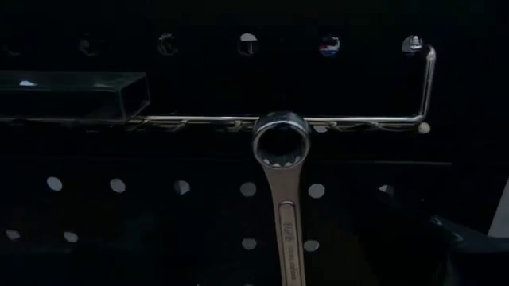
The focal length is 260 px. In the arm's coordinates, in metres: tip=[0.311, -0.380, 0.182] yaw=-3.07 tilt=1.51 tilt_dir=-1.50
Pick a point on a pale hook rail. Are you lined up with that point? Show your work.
Pale hook rail: pixel (349, 119)
Going straight down, the gripper lands at: (281, 187)
Offset right in the image ≈ 0.025 m
Offset up in the image ≈ 0.001 m
Image right, in the arm's axes = (cos(yaw), sin(yaw)) = (cos(-3.07), sin(-3.07)) = (-0.997, -0.072)
Image up, in the arm's axes = (-sin(yaw), cos(yaw)) = (0.072, -0.997)
Move = offset right × image right + offset up × image up = 0.025 × (-0.997, -0.072) + 0.001 × (0.072, -0.997) = (-0.025, -0.003) m
New position = tip + move = (0.311, -0.380) + (-0.025, -0.003) = (0.286, -0.383) m
Distance to move = √((-0.025)² + (-0.003)²) = 0.025 m
Lined up (within 0.02 m)? 0.025 ≥ 0.02, so no
